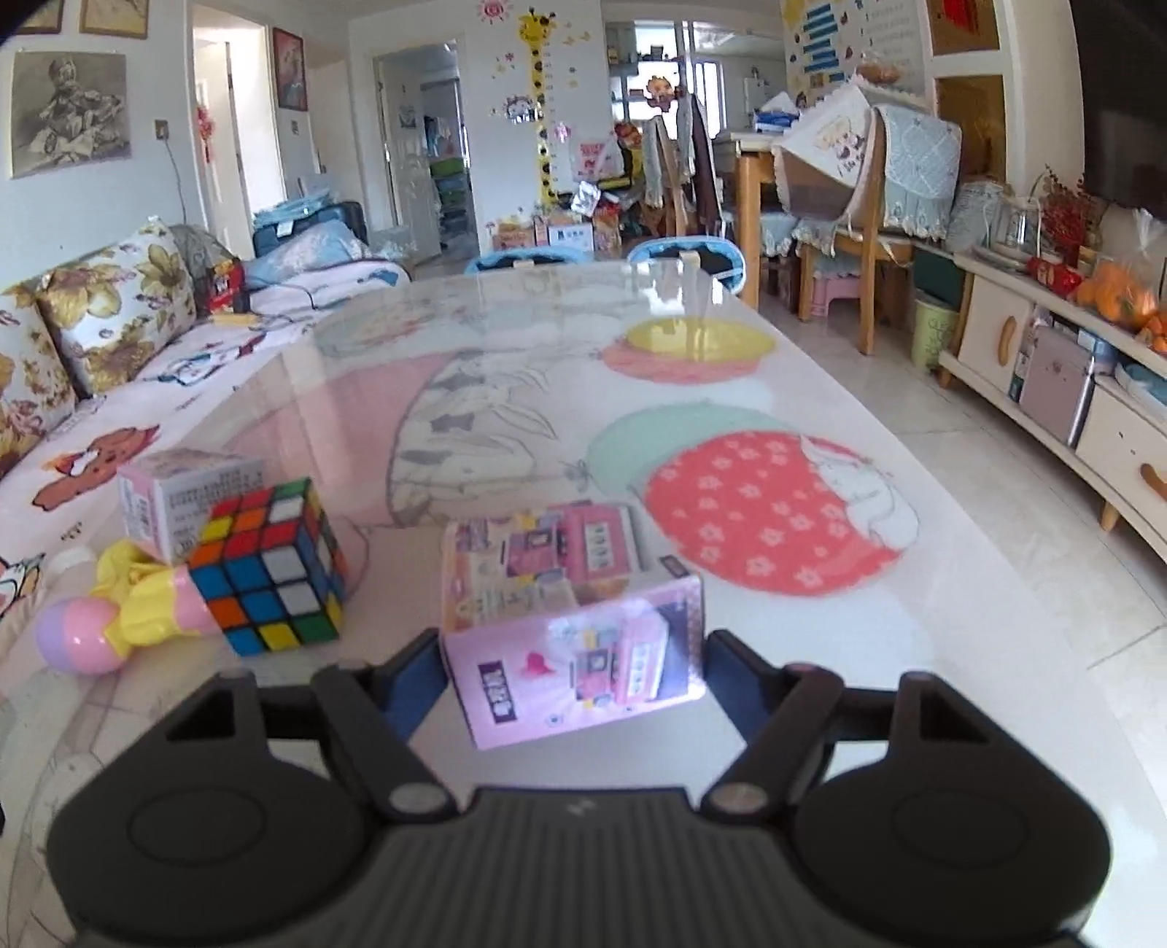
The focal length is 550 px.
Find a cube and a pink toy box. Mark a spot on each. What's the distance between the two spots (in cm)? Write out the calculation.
Cube: pixel (267, 565), depth: about 16.5 cm
Pink toy box: pixel (575, 626), depth: about 11.0 cm
Offset in the image plane: about 10.7 cm
Depth offset = 16.5 - 11.0 = 5.5 cm
Total distance = sqrt(offset in the image plane^2 + depth offset^2) = sqrt(10.7^2 + 5.5^2) = 12.0 cm
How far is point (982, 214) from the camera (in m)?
1.051
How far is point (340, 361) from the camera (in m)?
0.490
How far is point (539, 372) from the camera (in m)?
0.403
